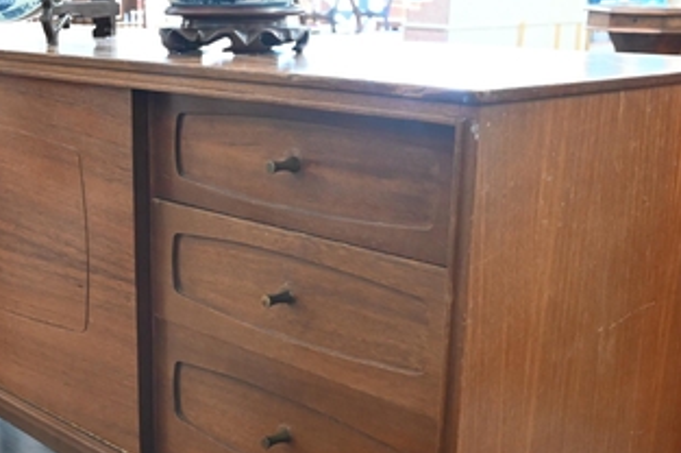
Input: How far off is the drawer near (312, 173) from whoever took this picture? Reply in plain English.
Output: 1.92 metres.
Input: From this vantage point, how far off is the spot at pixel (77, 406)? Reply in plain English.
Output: Approximately 2.36 metres.
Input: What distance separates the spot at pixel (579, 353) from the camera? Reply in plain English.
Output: I'd say 1.94 metres.
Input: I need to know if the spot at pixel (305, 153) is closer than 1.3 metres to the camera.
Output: no
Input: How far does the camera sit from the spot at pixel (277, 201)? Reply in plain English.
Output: 1.98 metres or so.
